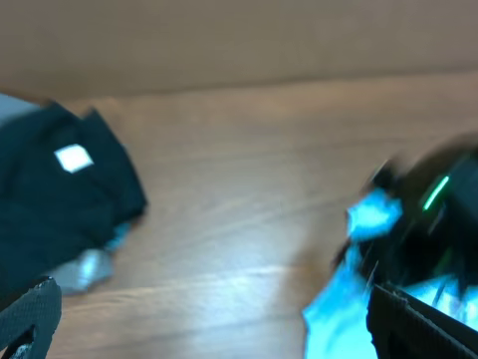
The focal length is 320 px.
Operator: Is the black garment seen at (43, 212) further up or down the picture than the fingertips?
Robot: In the picture, the black garment seen at (43, 212) appears further up.
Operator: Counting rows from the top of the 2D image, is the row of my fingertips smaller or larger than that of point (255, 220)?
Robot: The row number is larger for the fingertips.
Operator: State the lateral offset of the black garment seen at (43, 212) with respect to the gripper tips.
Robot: Probably 21.6 centimeters to the left.
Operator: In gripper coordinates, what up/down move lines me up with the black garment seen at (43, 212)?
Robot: The up/down offset of the black garment seen at (43, 212) from the tool axis, in the gripper's own frame, is 14.1 centimeters down.
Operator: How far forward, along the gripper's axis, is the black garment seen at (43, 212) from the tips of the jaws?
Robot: The black garment seen at (43, 212) is 27.2 centimeters ahead.
